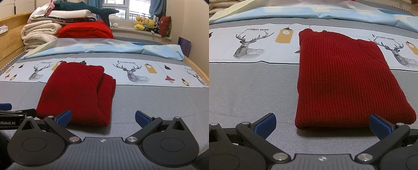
Can you estimate how far the spot at pixel [342, 128] is from the dark red knitted sweater at pixel [345, 78]?
=> I get 4.1 inches.
depth of the spot at pixel [406, 167]
=> It's about 1.8 inches away.
What is the Euclidean distance between the spot at pixel [265, 87] and the spot at pixel [414, 24]?
=> Around 39.3 inches.
Let me know the depth of the dark red knitted sweater at pixel [345, 78].
=> Somewhere near 10.7 inches.
What's the length of the vector from the spot at pixel [358, 18] to the grey bed sheet at pixel [231, 89]?
=> It comes to 28.7 inches.
which one is more distant the grey bed sheet at pixel [231, 89] or the spot at pixel [342, 128]
=> It's the grey bed sheet at pixel [231, 89].
